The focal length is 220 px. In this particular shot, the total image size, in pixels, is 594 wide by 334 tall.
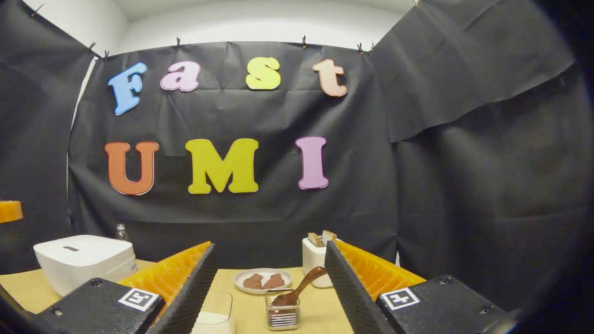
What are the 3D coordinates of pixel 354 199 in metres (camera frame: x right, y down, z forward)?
(0.309, 0.194, 1.125)

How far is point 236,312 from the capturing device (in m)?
0.465

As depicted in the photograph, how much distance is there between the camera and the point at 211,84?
1.075m

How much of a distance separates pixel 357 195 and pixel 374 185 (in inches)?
4.40

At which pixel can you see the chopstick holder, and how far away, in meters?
(282, 316), 0.386 meters

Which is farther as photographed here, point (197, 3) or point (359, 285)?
point (197, 3)

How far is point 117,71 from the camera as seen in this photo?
845 millimetres

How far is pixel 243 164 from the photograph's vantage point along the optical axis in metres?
1.090

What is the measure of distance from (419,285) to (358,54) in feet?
5.272

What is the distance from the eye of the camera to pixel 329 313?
46.4 centimetres

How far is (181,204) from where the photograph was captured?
96.4 centimetres

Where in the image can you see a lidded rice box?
(212, 328)

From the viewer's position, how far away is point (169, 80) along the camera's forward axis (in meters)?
0.981

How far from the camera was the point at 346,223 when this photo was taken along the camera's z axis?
1.101 m

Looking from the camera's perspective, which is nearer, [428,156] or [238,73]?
[428,156]

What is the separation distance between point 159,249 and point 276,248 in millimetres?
608

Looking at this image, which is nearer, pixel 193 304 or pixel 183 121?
pixel 193 304

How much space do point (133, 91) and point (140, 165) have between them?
19.79 inches

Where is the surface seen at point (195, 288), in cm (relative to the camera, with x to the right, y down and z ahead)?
(-5.4, 8.0, 9.6)

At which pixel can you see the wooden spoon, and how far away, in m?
[303, 287], 0.428 m

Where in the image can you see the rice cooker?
(84, 260)
